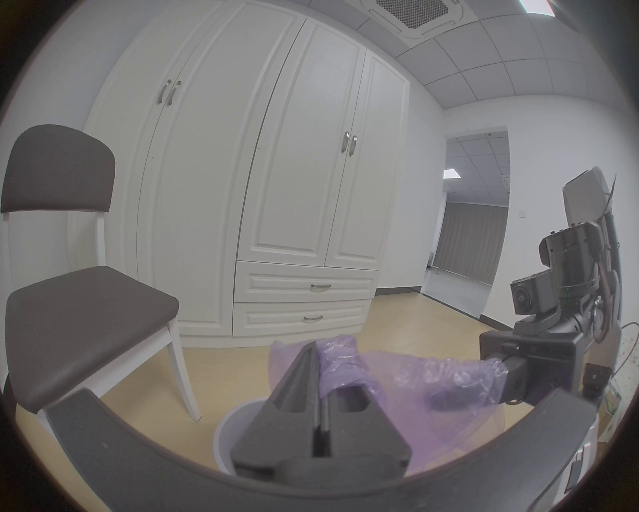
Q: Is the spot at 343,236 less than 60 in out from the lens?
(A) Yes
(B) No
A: A
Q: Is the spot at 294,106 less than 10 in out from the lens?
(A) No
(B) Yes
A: A
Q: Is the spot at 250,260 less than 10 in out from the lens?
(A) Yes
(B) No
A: B
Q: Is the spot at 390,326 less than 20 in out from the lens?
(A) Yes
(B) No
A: B
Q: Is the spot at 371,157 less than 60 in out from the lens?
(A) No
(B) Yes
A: B
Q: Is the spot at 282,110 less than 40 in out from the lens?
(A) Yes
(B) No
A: A
